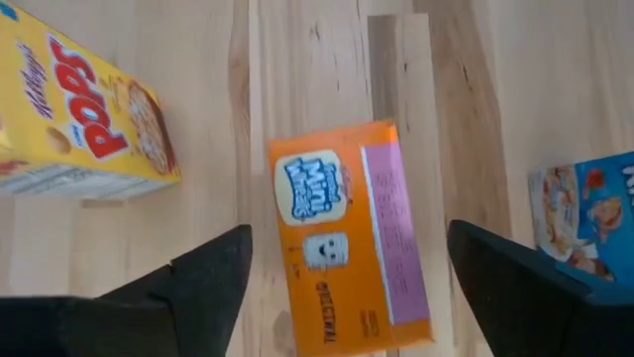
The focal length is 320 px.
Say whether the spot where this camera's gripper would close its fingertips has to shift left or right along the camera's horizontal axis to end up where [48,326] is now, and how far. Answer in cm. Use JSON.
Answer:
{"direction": "left", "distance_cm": 4.2}

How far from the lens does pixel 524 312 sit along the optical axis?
0.232ft

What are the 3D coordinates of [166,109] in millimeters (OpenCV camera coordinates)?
(-116, -50, 237)

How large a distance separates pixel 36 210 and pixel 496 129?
0.337 metres

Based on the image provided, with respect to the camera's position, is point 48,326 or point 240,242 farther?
point 240,242

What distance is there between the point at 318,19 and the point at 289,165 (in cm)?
17.5

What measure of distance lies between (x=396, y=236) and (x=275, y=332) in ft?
0.508

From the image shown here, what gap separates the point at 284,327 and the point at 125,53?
0.770 ft

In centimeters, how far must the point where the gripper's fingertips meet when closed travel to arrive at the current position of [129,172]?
13.4

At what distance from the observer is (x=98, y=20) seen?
0.811 feet

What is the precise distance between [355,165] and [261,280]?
0.490 feet

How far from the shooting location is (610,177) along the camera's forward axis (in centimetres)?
16.8

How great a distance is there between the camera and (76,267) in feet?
0.745

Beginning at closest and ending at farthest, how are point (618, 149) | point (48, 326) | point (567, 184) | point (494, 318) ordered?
point (48, 326) → point (494, 318) → point (567, 184) → point (618, 149)

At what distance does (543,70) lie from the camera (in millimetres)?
225

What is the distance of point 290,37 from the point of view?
237 mm

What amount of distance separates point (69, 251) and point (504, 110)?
325mm

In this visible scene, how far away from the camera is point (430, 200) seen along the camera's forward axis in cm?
22.0

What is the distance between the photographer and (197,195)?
0.229 m

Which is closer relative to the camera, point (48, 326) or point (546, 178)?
point (48, 326)

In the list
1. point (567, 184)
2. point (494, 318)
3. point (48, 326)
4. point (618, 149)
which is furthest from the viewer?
point (618, 149)

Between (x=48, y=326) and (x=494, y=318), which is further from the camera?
(x=494, y=318)

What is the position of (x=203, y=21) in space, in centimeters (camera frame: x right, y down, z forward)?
(-9.1, -11.9, 24.3)

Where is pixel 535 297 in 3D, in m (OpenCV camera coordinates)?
(0.045, 0.025, 0.067)

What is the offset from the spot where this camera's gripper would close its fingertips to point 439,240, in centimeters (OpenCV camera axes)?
(6.8, 2.4, 10.8)

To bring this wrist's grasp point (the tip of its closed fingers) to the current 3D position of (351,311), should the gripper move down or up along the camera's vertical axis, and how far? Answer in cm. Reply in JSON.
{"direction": "down", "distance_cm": 2.3}

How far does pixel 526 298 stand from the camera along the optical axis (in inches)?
2.75
